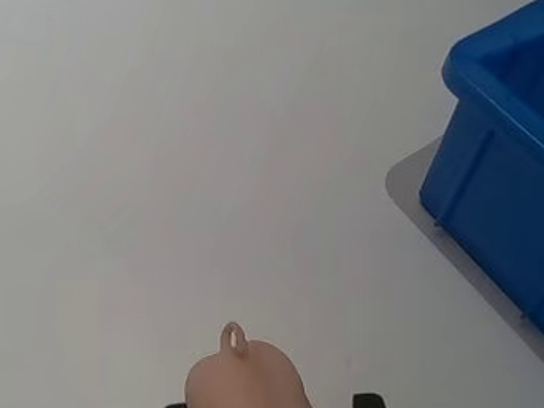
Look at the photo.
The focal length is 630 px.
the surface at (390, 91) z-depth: 11 inches.
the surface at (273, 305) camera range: 8 inches.
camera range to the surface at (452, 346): 9 inches.
